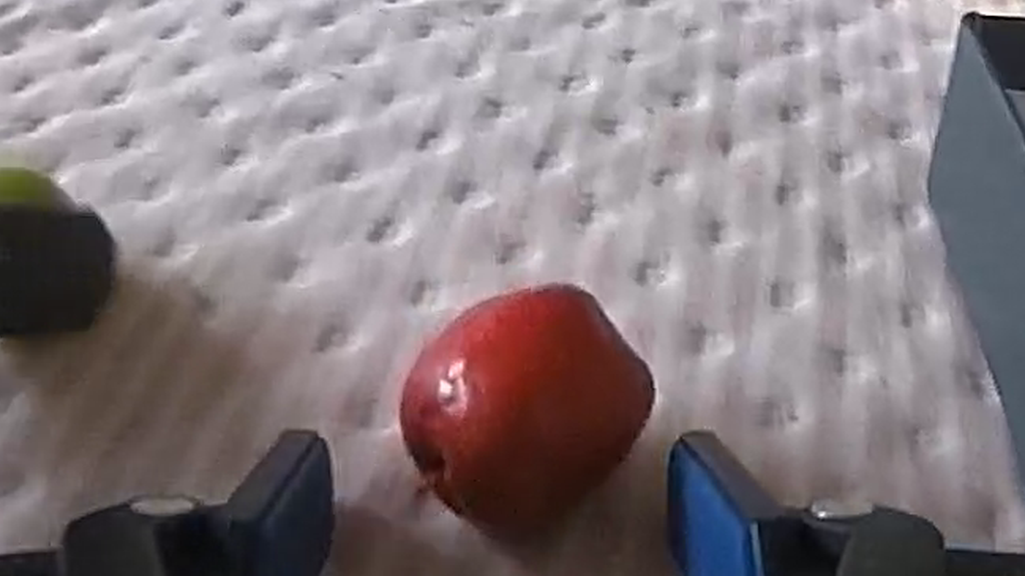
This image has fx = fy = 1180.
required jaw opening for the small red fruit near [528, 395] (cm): 3.5
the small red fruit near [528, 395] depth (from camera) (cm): 15.9
